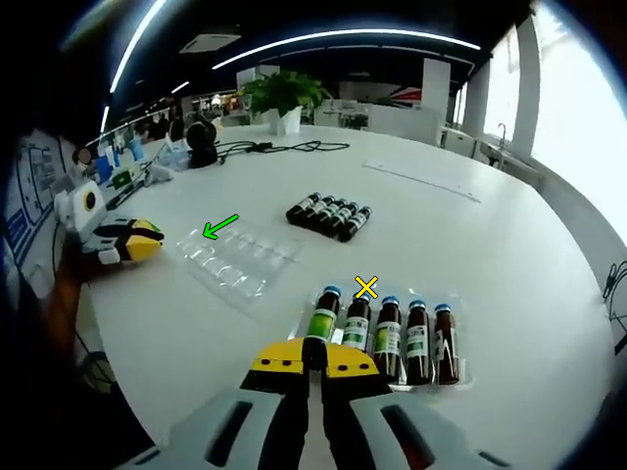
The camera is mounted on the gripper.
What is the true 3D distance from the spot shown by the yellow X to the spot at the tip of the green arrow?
It comes to 22.1cm.
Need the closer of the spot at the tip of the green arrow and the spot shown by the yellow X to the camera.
Looks like the spot shown by the yellow X.
